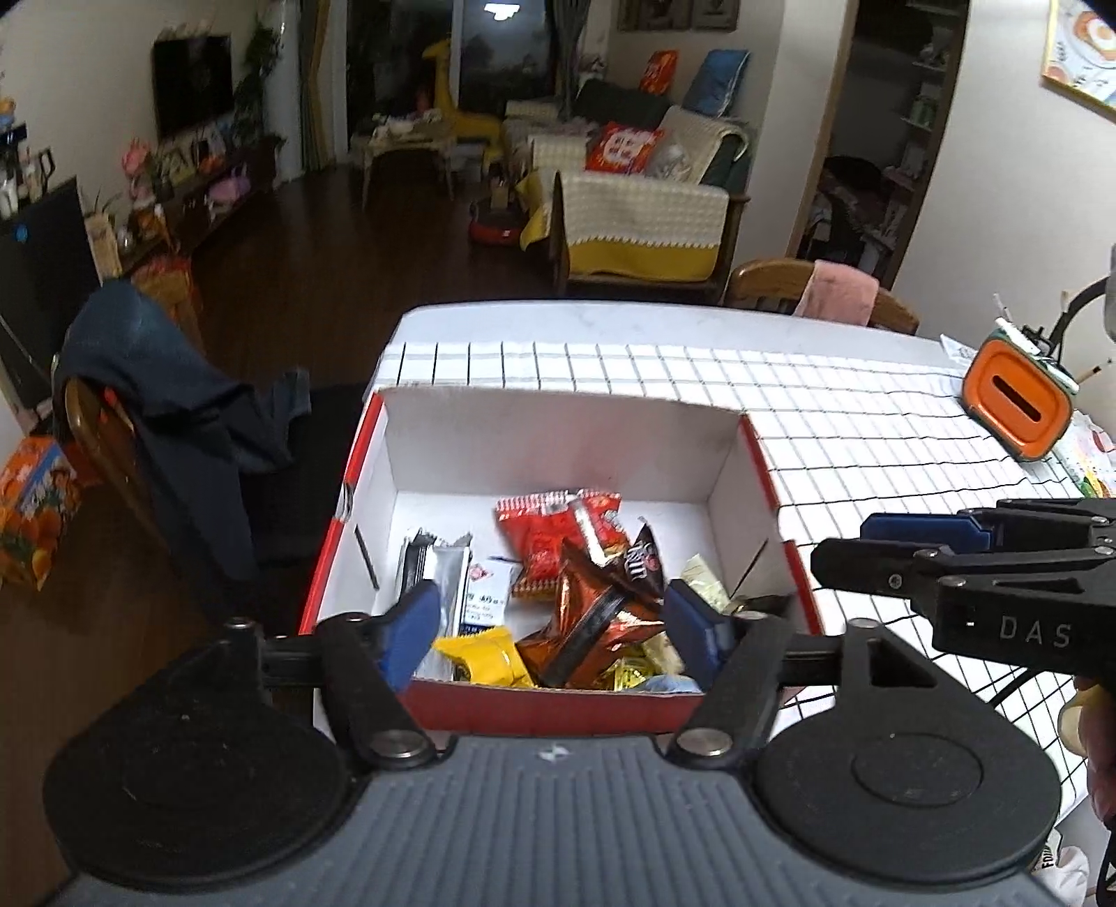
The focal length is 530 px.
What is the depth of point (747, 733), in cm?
6.1
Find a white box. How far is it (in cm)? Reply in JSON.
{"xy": [436, 458], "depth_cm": 40.9}
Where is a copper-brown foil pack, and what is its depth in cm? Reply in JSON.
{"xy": [602, 615], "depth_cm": 29.3}
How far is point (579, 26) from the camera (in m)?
3.333
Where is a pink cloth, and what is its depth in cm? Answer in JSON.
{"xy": [838, 291], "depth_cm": 87.4}
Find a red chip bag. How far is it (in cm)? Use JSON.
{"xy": [536, 524], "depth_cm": 39.1}
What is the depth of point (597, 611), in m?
0.294
